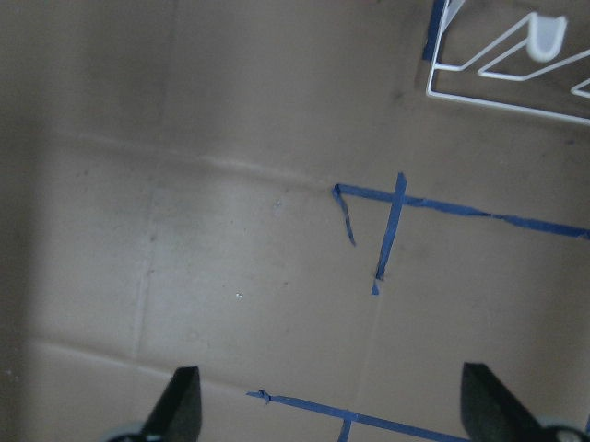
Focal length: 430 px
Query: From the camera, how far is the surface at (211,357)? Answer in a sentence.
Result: The surface at (211,357) sits 0.474 m from the camera.
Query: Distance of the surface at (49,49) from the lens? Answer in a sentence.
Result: Seen from the camera, the surface at (49,49) lies at a depth of 0.450 m.
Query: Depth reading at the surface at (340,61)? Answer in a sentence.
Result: The distance between the camera and the surface at (340,61) comes out to 0.417 m.
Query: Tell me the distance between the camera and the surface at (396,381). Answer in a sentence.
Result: The surface at (396,381) has a depth from the camera of 0.451 m.
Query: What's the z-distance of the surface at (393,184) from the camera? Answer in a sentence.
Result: The distance from the camera to the surface at (393,184) is 0.426 m.
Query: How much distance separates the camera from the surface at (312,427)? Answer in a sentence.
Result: The distance between the camera and the surface at (312,427) comes out to 0.470 m.
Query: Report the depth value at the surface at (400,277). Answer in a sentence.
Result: In camera coordinates, the surface at (400,277) has a depth of 0.437 m.
